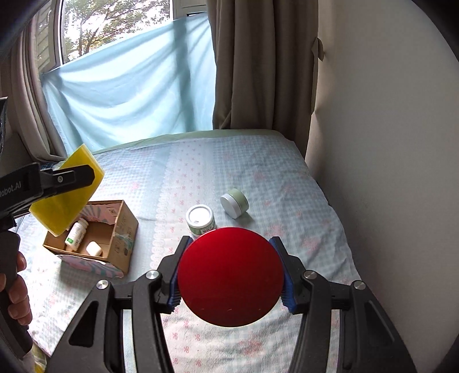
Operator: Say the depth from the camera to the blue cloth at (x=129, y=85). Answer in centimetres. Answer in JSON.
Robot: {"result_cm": 74.6}
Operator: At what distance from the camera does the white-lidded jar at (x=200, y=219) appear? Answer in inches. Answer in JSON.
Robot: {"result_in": 16.1}
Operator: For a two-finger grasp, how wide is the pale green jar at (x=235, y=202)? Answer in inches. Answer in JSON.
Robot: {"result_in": 2.6}
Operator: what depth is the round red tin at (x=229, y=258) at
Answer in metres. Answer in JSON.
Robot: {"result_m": 0.082}
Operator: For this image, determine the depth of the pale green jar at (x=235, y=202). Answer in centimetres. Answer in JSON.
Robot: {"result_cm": 42.3}
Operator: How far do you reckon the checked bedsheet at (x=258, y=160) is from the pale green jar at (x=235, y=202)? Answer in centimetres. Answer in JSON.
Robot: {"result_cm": 25.7}
